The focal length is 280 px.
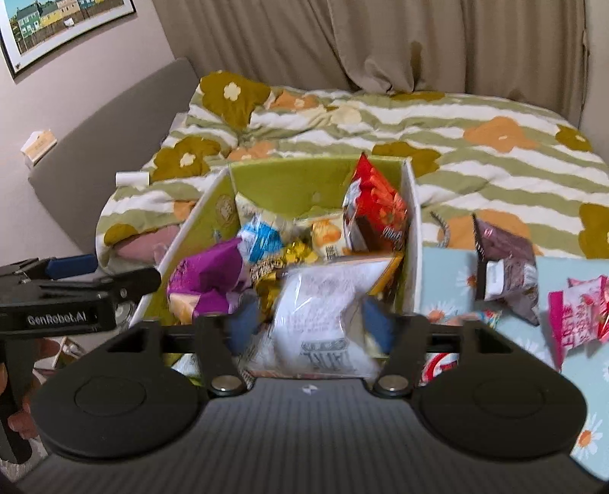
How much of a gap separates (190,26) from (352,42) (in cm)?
87.5

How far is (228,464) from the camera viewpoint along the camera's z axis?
0.111 feet

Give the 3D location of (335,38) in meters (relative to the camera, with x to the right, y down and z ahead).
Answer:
(0.114, -0.820, 0.967)

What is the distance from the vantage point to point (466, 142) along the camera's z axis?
0.77 meters

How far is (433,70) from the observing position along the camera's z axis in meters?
1.01

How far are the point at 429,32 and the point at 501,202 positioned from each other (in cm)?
79.7

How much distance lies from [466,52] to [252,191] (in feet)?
4.01

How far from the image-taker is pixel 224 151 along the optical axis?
39.84 inches

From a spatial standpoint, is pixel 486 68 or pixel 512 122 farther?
pixel 486 68

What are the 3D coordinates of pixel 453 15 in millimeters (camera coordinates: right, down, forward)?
(606, -919, 792)

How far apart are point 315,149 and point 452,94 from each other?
0.73 m

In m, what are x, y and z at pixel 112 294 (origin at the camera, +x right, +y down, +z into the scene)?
(-0.104, 0.031, 0.122)

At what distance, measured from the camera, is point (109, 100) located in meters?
0.89

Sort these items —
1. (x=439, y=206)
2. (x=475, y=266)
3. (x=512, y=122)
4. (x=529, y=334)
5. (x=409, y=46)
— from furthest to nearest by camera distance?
1. (x=409, y=46)
2. (x=512, y=122)
3. (x=439, y=206)
4. (x=475, y=266)
5. (x=529, y=334)

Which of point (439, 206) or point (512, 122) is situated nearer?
point (439, 206)

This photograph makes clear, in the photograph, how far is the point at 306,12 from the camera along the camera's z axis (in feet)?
3.21

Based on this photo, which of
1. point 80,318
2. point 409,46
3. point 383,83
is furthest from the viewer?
point 383,83

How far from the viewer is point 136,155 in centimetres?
103.3

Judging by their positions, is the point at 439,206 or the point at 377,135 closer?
the point at 439,206

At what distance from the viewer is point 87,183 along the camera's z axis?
0.84m

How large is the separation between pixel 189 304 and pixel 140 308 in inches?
3.24

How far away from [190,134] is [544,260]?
1210 mm

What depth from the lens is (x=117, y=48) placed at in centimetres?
89.9
